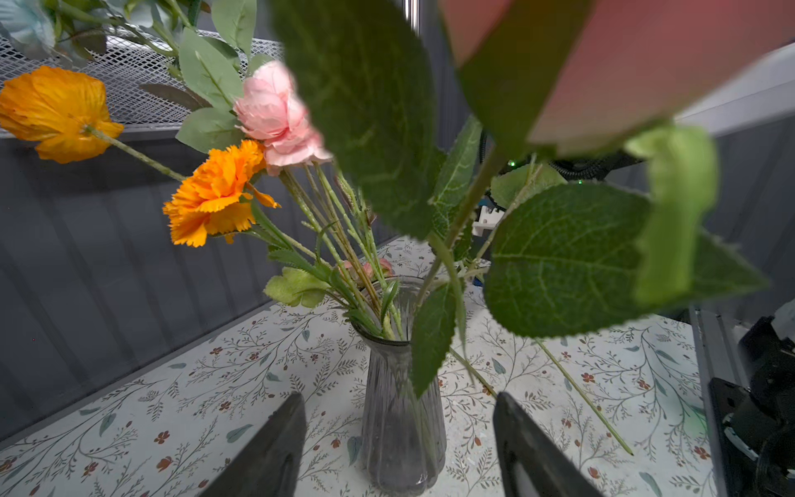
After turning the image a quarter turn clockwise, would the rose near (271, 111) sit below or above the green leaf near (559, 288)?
above
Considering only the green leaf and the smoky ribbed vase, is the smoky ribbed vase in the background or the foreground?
the background
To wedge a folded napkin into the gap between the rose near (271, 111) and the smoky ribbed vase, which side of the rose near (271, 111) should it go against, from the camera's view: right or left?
right
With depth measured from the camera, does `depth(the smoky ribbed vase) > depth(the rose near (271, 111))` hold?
yes
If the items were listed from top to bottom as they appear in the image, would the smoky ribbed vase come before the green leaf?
no
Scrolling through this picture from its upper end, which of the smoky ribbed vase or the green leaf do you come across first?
the green leaf
